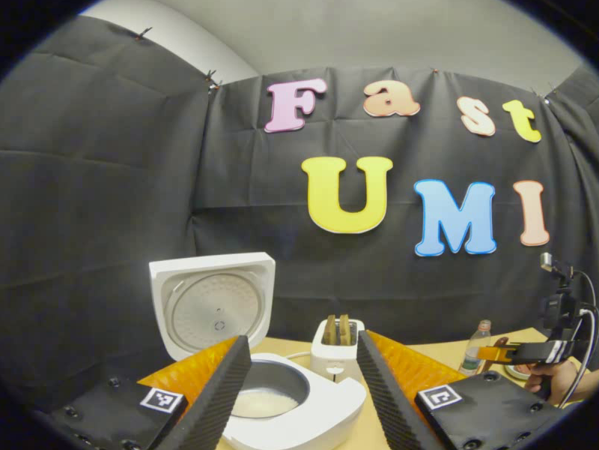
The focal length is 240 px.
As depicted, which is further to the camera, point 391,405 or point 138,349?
point 138,349

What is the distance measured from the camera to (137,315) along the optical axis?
69.7cm

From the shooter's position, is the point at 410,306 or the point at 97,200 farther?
the point at 410,306

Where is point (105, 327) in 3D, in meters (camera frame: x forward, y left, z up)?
(0.555, 0.683, -0.398)

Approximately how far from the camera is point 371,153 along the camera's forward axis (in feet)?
3.041

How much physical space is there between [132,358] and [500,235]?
5.120 ft

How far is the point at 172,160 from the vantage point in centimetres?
93.3

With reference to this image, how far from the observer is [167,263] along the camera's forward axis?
358 mm

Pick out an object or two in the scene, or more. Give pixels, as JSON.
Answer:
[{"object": "rice cooker", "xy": [284, 411]}]

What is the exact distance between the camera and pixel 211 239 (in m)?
1.033

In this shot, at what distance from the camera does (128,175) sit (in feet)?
2.377

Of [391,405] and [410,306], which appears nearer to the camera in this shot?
[391,405]

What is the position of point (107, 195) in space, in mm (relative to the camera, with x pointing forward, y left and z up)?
(641, 678, 127)

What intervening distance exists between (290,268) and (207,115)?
3.391 feet

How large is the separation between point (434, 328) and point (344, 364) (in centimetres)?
56.3

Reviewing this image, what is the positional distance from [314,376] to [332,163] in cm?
85.2

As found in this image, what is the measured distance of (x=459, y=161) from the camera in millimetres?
801

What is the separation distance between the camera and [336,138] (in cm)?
97.2
